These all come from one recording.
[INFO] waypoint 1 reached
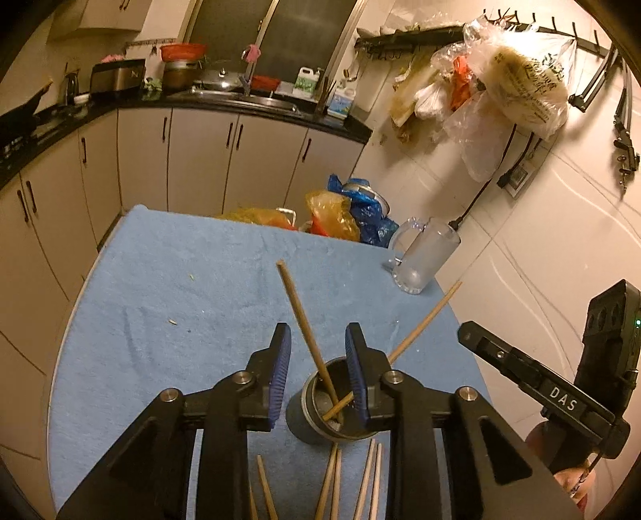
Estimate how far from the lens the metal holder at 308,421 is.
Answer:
approx. 184 mm
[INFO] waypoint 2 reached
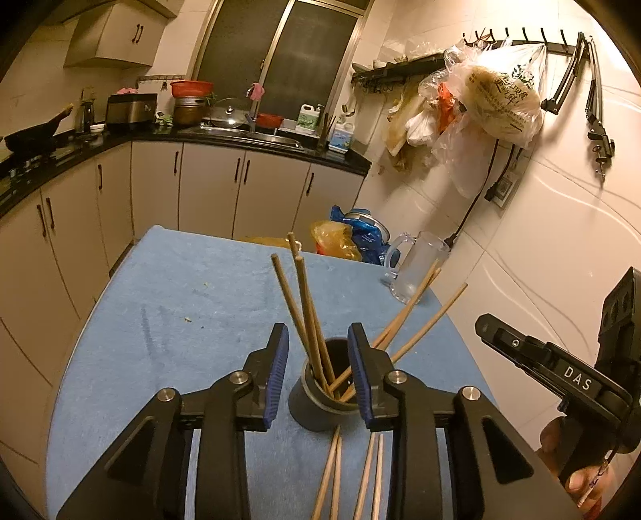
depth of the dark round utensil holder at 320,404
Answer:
approx. 205 mm
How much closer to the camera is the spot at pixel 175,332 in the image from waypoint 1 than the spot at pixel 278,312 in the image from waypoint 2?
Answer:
124 mm
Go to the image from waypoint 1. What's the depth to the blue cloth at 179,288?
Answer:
approx. 312 mm
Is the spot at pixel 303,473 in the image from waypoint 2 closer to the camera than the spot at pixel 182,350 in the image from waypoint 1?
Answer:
yep
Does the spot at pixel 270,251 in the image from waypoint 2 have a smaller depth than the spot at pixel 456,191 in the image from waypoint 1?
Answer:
yep
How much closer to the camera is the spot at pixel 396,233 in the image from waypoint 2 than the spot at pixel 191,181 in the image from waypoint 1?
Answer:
188 mm
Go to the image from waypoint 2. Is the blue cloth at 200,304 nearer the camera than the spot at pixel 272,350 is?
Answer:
nope
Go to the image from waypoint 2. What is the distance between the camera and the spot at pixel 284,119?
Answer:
approx. 1610 mm
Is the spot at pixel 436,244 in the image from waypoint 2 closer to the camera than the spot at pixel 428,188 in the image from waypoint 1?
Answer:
yep
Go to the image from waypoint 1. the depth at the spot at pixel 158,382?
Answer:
approx. 214 mm
